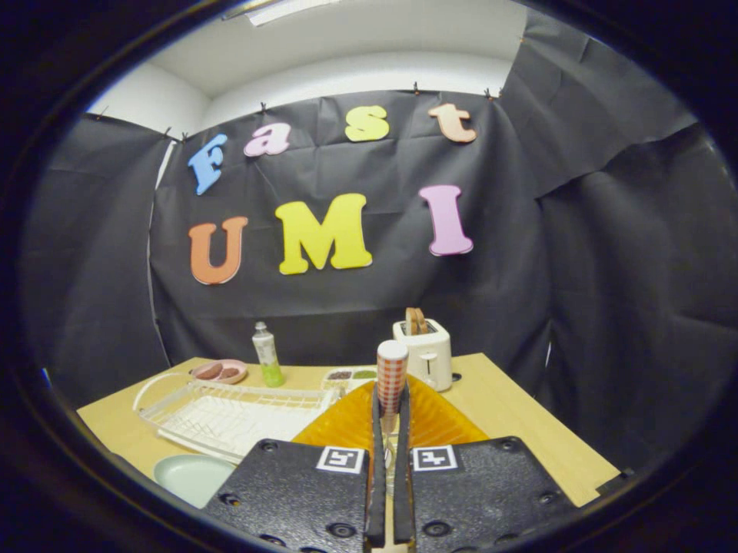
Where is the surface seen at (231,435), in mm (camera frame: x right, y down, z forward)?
(-294, 361, 332)

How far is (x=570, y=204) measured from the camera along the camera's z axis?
22.81 inches

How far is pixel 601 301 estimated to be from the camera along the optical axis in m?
0.490

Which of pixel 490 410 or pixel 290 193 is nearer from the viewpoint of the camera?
pixel 490 410

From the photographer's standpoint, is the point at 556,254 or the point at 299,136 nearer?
the point at 556,254

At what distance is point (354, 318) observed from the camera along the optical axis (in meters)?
0.876

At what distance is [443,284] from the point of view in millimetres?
863

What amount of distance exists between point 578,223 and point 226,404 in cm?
118.5

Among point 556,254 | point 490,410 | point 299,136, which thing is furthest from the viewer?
point 299,136

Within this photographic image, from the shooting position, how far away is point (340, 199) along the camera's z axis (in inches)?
35.24

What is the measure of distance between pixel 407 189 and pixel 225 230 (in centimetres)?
77.6

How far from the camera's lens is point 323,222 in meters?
0.902

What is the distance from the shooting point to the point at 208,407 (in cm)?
42.8

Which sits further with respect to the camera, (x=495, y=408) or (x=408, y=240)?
(x=408, y=240)

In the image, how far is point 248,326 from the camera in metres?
0.899

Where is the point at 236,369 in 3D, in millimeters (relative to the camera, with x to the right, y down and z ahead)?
(-480, 371, 725)

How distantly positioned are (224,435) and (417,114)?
1418 millimetres

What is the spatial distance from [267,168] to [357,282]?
2.286 ft

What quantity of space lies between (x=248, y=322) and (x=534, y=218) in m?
1.219

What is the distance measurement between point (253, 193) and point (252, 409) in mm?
910

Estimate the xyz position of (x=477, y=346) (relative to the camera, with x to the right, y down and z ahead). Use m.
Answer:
(0.406, 0.302, 0.835)

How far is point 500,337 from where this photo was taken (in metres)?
0.820

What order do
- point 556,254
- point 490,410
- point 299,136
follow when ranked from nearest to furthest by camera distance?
point 490,410
point 556,254
point 299,136
